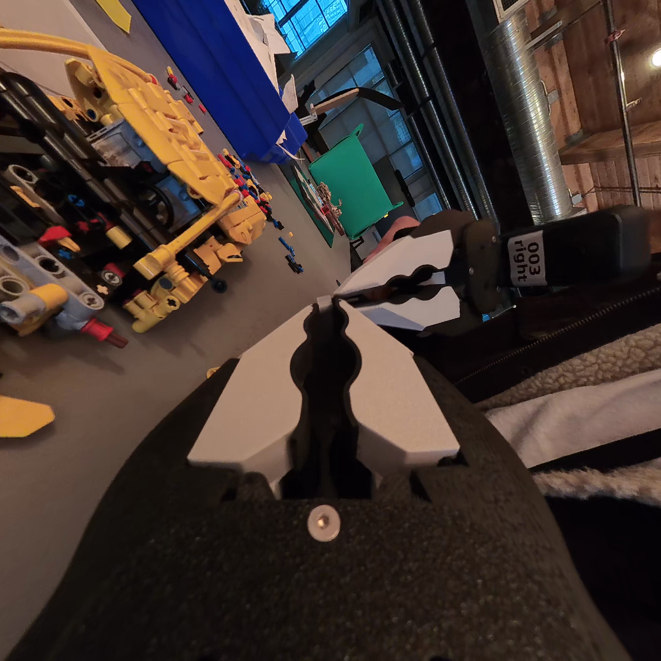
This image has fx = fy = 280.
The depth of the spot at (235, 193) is 16 centimetres.
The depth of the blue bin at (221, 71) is 39 centimetres.
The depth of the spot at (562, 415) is 21 centimetres.
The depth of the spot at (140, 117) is 12 centimetres.
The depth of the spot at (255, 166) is 50 centimetres.
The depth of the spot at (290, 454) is 7 centimetres.
